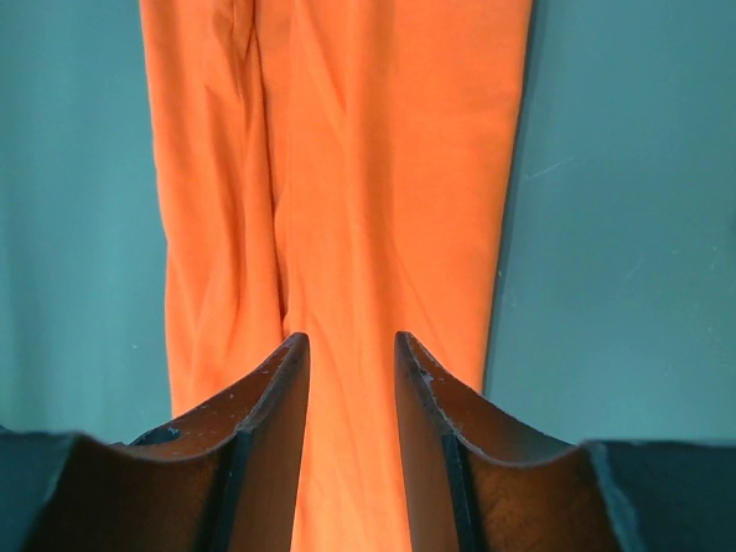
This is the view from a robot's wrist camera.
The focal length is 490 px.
Estimate the distance between the camera and point (8, 272). Answer in m.
0.404
If I'm looking through this camera, how far away is point (672, 428), in m?
0.202
How long would a straight line from point (542, 168) to point (8, 272) be, in m?
0.430
Camera-to-point (542, 168) range, in m?
0.205
Point (657, 140) closer than point (456, 292)?
Yes
